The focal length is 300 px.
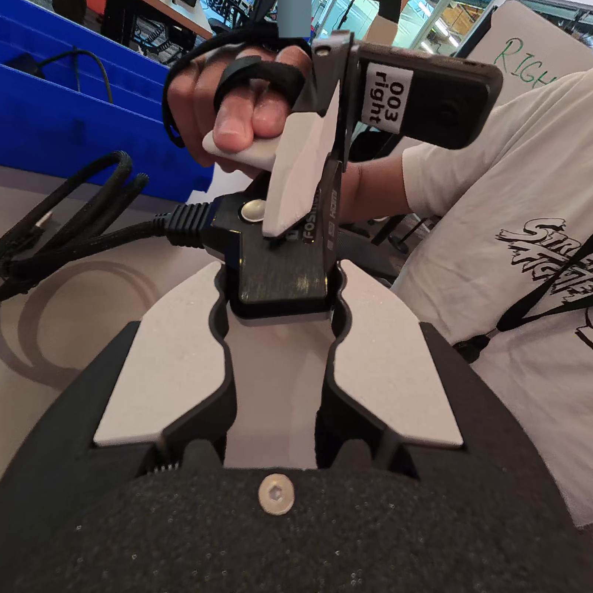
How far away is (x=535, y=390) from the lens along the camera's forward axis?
34.4 centimetres

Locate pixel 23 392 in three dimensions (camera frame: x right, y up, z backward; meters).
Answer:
(-0.178, -0.061, -0.186)

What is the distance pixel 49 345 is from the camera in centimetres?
21.0

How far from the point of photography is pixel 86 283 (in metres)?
0.256

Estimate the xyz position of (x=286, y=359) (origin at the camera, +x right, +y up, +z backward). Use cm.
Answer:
(-1.2, -6.7, -32.7)

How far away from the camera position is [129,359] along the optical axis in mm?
77

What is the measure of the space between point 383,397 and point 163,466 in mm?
51

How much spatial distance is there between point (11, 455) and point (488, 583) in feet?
0.763

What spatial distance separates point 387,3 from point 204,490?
2.736 m

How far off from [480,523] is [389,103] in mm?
224

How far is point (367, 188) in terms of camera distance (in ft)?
1.500

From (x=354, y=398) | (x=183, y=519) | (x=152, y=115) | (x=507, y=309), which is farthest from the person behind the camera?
(x=152, y=115)

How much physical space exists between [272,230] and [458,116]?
149 mm

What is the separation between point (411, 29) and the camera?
431.1cm

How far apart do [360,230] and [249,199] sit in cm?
268.8

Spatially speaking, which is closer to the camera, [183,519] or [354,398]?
[183,519]

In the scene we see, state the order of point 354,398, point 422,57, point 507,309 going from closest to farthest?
point 354,398 < point 422,57 < point 507,309

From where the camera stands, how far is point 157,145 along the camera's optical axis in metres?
0.324

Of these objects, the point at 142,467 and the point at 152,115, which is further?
the point at 152,115

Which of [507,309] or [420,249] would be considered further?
[420,249]

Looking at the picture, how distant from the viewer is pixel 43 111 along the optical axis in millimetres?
258

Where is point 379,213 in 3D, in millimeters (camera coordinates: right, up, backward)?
(133, 135, -483)

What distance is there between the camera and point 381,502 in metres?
0.050
